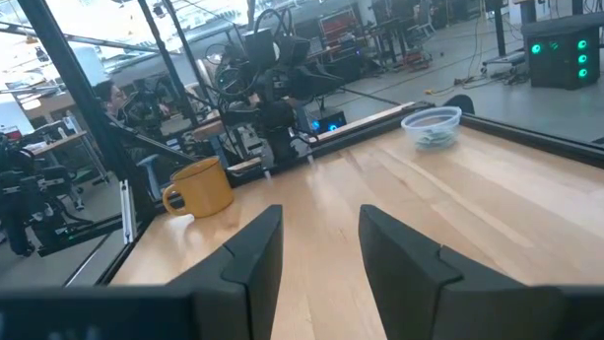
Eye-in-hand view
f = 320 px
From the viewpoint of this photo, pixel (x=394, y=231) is 0.08 meters away.
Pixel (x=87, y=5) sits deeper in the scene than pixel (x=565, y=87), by 0.88 meters.
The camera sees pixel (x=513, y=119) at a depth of 2.70 meters.
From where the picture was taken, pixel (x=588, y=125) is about 2.21 meters away.
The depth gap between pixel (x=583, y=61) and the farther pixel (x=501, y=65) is 1.08 meters.
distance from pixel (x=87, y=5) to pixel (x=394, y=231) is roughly 5.06 meters
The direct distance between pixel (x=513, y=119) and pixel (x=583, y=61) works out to 0.88 meters.
